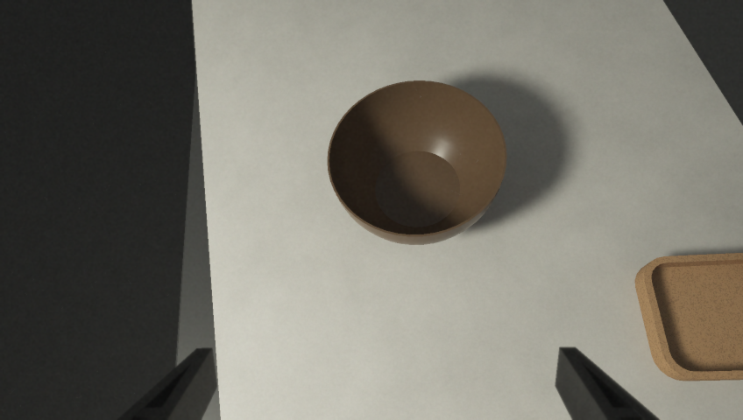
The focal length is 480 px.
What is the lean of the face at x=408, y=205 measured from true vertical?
About 90 degrees
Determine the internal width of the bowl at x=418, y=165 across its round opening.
About 4.0 inches
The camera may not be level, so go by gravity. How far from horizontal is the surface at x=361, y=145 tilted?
About 58 degrees
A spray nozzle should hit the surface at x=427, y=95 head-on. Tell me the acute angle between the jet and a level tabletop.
About 8 degrees
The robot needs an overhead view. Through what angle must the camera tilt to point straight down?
About 24 degrees
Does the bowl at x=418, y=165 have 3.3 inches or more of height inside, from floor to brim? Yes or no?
No
